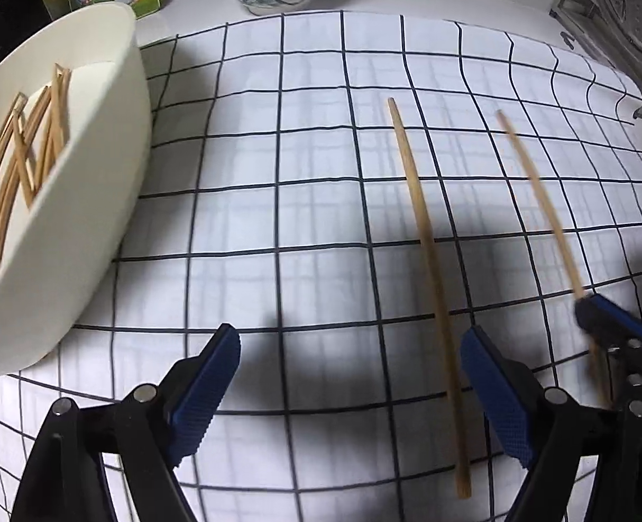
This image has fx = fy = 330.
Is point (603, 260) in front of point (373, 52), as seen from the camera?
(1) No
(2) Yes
2
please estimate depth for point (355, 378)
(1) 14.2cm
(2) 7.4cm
1
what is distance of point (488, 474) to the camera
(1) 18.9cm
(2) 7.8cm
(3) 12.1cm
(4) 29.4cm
3
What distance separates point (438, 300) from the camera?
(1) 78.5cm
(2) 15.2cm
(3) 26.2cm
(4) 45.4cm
2
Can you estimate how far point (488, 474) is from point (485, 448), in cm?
1.5cm
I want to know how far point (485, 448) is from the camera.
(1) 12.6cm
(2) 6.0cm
1
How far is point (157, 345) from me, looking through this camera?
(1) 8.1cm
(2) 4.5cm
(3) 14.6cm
3
